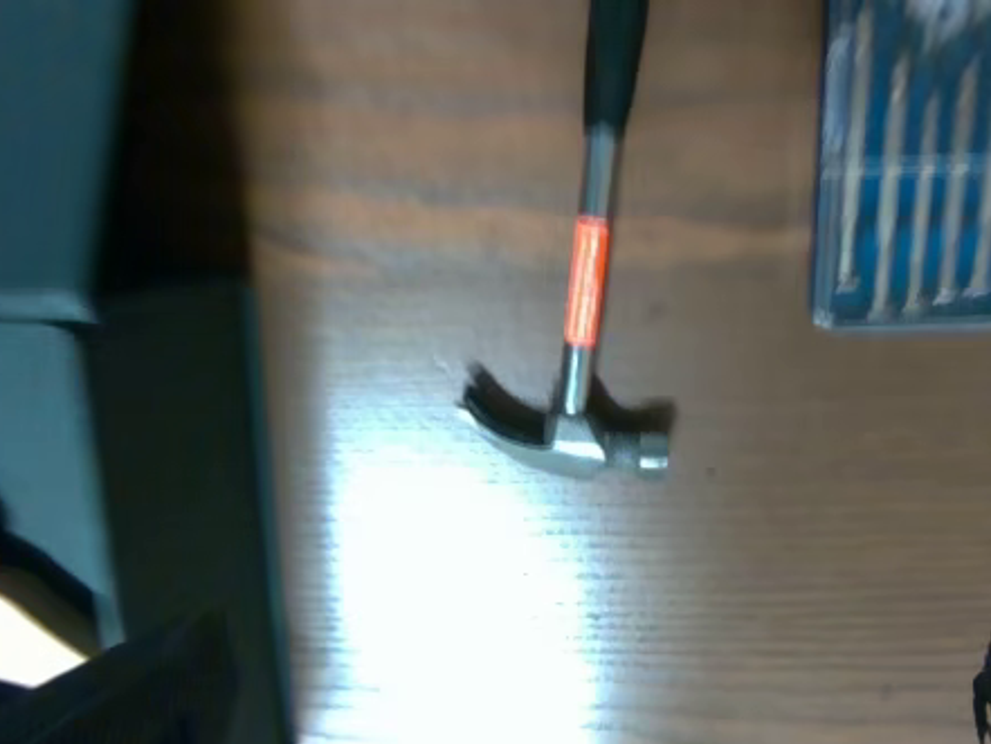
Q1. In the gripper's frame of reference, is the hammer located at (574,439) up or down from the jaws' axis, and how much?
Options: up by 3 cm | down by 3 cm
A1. down by 3 cm

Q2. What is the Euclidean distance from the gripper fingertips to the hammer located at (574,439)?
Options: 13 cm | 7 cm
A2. 13 cm

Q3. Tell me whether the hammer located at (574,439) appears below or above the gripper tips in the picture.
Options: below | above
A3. above

